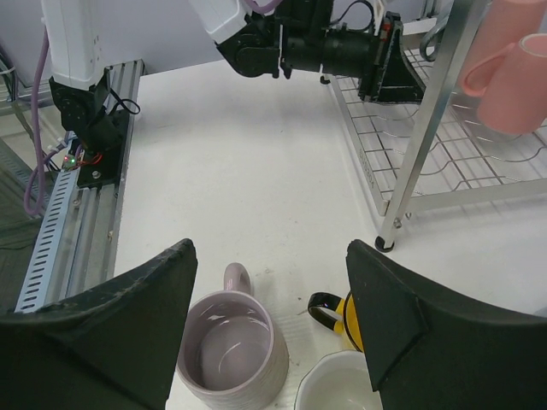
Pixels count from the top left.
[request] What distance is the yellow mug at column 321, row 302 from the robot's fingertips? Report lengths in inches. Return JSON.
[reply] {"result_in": 7.1}
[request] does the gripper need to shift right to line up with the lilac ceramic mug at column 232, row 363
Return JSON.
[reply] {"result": false}
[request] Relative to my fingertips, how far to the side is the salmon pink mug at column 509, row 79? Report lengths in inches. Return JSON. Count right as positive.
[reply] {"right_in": 11.7}
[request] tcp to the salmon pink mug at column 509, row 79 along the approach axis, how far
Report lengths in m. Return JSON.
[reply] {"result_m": 0.307}
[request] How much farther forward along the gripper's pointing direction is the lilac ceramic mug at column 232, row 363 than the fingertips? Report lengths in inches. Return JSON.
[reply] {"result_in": 0.5}
